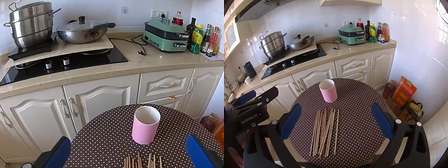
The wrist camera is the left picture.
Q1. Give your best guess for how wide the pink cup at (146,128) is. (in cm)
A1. Best guess: 7.9cm.

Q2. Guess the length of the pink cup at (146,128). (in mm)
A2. close to 134mm

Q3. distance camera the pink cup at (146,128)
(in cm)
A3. Somewhere near 40.8cm.

